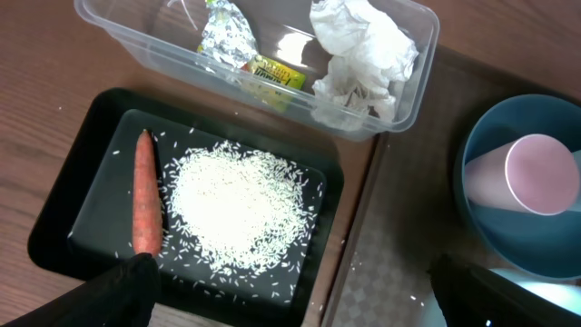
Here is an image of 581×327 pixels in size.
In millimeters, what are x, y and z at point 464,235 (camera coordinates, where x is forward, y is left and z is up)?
(348, -204, -85)

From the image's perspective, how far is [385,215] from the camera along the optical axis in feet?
1.127

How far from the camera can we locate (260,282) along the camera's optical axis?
1.048 ft

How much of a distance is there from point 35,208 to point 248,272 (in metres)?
0.238

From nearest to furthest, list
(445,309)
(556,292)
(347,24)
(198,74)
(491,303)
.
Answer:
1. (491,303)
2. (445,309)
3. (198,74)
4. (347,24)
5. (556,292)

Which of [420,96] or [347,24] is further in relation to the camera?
[347,24]

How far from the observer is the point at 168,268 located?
1.027ft

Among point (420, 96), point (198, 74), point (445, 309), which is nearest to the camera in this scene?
point (445, 309)

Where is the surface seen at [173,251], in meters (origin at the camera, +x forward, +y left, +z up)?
(0.316, 0.128, -0.094)

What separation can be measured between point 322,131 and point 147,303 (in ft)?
0.944

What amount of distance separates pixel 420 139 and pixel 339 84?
0.410 ft

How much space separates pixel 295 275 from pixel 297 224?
55mm

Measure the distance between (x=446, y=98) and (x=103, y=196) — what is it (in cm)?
42.5

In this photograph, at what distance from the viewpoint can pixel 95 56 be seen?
345 mm

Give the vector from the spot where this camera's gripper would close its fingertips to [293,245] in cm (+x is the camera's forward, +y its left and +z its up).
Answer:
(23.3, -0.2, -5.7)

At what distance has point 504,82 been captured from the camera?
1.273 ft

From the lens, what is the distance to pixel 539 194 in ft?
0.891

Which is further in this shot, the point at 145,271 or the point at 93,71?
the point at 93,71

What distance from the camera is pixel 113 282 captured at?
0.240 feet

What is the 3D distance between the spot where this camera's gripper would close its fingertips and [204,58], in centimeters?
21.7

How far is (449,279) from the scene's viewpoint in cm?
8.6

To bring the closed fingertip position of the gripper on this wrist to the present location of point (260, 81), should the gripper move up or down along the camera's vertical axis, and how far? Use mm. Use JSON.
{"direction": "up", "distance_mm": 106}

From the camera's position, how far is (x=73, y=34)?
1.137ft

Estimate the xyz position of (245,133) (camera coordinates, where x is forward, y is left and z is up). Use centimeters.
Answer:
(33.5, 5.4, 3.5)

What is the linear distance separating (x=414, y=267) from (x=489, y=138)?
0.183 m

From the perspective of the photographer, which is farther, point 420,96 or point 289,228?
point 289,228

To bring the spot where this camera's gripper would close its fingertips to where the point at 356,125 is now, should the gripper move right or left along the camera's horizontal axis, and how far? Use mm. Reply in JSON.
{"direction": "right", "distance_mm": 65}
